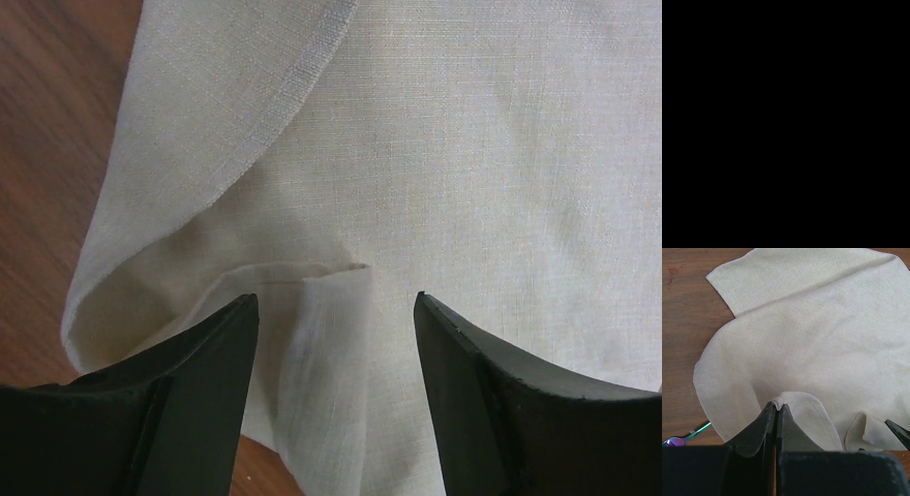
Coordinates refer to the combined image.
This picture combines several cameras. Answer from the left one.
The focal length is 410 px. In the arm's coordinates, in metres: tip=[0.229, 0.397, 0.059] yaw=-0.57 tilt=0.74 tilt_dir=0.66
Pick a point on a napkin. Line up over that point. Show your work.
Napkin: pixel (466, 155)
Where the gripper would land: (328, 295)
Gap right in the image ≈ 0.079 m
Gap up in the image ≈ 0.055 m
Image right, in the arm's axes = (cos(yaw), sin(yaw)) = (cos(-0.57), sin(-0.57)) = (0.842, -0.540)
Image up, in the arm's axes = (-sin(yaw), cos(yaw)) = (0.540, 0.842)
Move = gap right × image right + gap up × image up = 0.079 × (0.842, -0.540) + 0.055 × (0.540, 0.842) = (0.096, 0.004) m
New position = tip + move = (0.229, 0.397) + (0.096, 0.004) = (0.325, 0.401) m
Length of the move = √(0.096² + 0.004²) = 0.096 m
Already lined up (within 0.02 m)? 0.096 ≥ 0.02, so no
